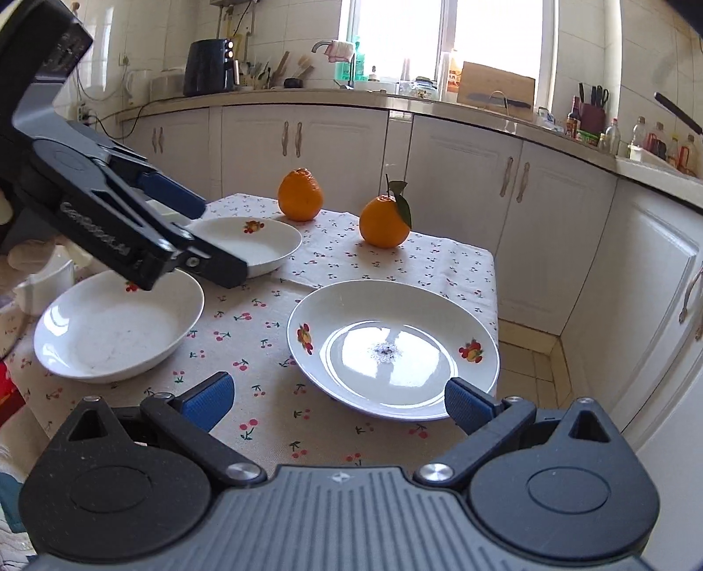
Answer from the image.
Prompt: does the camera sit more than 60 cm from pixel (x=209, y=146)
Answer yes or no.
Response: yes

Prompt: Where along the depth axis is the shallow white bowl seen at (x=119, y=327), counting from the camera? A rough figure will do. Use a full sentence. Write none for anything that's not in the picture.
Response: Seen from the camera, the shallow white bowl seen at (x=119, y=327) lies at a depth of 27 cm.

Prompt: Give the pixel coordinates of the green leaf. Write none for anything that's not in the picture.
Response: (x=403, y=208)

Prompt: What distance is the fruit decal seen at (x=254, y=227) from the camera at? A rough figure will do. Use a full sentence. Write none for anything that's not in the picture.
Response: The camera sees the fruit decal seen at (x=254, y=227) at a depth of 48 cm.

